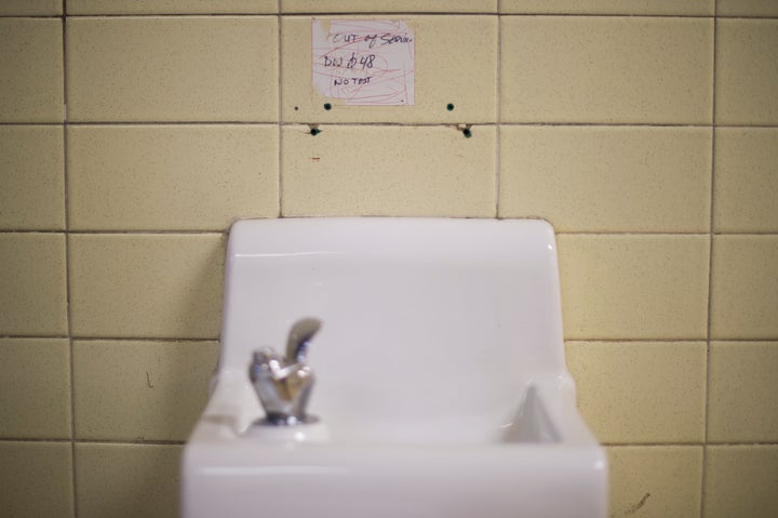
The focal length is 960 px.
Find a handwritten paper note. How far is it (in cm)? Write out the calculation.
Pixel: (363, 62)
Endpoints: (312, 48), (413, 76)
Size in the image = sqrt((413 - 312)^2 + (76 - 48)^2) = 105 px
Actual size ≈ 10.0 cm
Distance from the camera = focal length * actual size / size in the image = 960 * 10.0 / 105 = 91.4 cm
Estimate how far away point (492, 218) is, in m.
0.933
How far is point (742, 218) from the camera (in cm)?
93.4
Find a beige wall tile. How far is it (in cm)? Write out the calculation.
Pixel: (432, 74)
Endpoints: (283, 82), (495, 67)
Size in the image = sqrt((495 - 283)^2 + (82 - 67)^2) = 213 px
Actual size ≈ 20.4 cm
Distance from the camera = focal length * actual size / size in the image = 960 * 20.4 / 213 = 91.9 cm
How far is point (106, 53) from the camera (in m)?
0.929
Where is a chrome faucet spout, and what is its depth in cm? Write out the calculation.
Pixel: (285, 376)
Endpoints: (276, 424), (298, 320)
Size in the image = sqrt((298 - 276)^2 + (424 - 320)^2) = 106 px
Actual size ≈ 8.5 cm
Distance from the camera = focal length * actual size / size in the image = 960 * 8.5 / 106 = 77.0 cm
